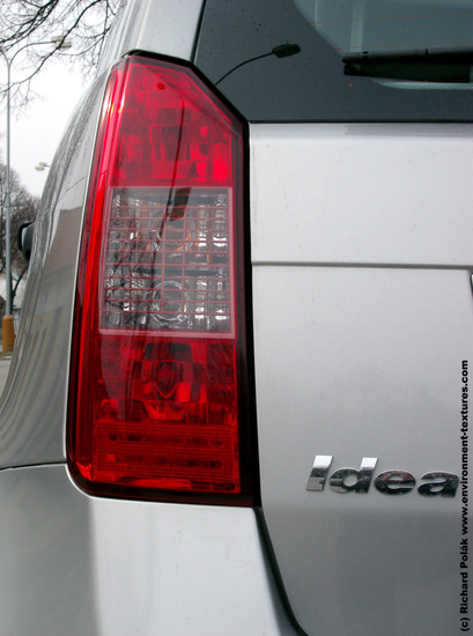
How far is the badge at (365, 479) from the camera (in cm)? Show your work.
Opposite edges: (310, 473), (459, 480)
Physical size: about 14.5 cm
Apparent size = sqrt((459 - 310)^2 + (480 - 473)^2) = 149 px
Focal length: about 1360 px
Distance from the camera = focal length * physical size / apparent size = 1360 * 14.5 / 149 = 132.3 cm
